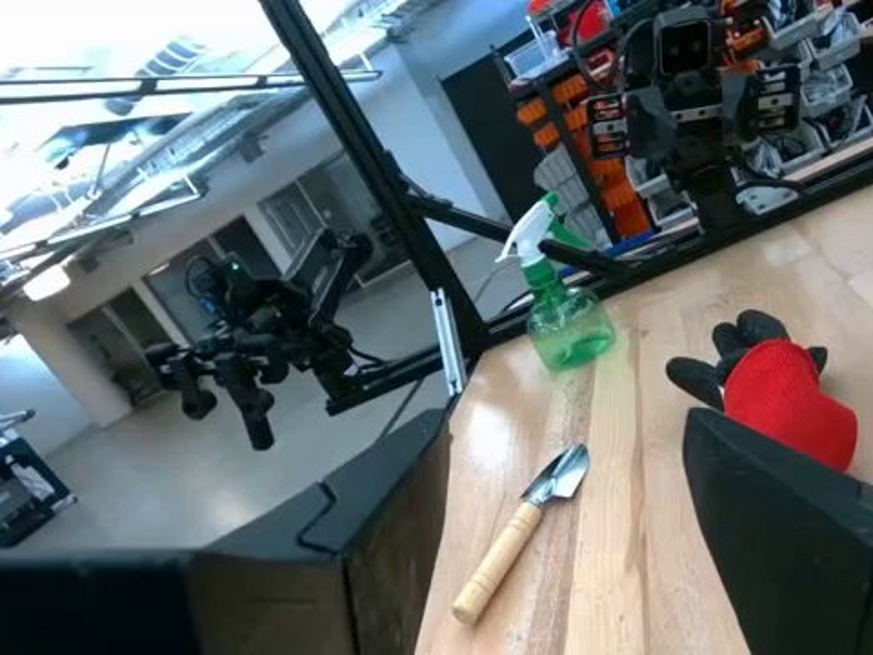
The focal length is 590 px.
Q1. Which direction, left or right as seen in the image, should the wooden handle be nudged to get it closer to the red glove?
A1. Right.

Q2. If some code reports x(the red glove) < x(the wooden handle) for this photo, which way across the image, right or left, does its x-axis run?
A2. Left.

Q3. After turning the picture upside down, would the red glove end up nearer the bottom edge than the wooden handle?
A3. Yes.

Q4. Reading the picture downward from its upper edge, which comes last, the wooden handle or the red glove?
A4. The wooden handle.

